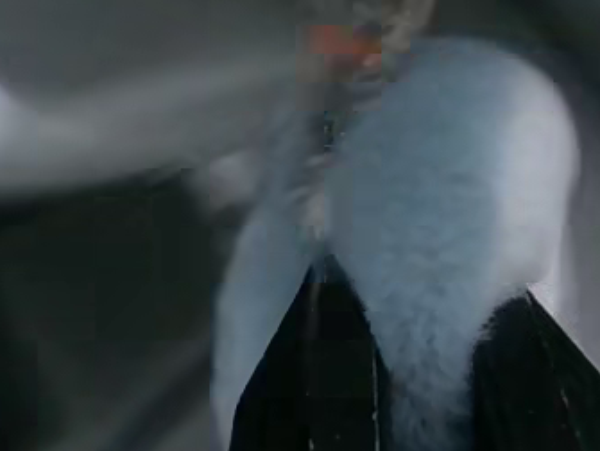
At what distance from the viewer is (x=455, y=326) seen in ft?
0.24

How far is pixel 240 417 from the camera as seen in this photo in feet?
0.23

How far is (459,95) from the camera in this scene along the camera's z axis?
0.273 ft

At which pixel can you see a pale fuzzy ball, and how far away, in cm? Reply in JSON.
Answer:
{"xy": [439, 199], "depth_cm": 7.5}

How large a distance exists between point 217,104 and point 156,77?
2.9cm

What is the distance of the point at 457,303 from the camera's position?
72 millimetres

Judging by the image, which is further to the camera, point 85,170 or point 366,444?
point 85,170

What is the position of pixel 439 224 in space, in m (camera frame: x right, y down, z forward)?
(0.015, 0.000, 0.074)

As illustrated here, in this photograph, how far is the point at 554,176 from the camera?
0.283ft

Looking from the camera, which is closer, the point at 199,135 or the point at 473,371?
the point at 473,371

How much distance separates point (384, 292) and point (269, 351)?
13 millimetres

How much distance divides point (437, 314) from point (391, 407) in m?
0.01

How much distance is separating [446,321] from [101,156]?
191 mm

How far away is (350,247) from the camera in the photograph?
7.7 cm

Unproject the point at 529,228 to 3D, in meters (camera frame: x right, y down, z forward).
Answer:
(0.025, 0.000, 0.078)

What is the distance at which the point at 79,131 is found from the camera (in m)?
0.23

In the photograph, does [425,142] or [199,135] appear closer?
[425,142]

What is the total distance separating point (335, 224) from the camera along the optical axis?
0.264 ft
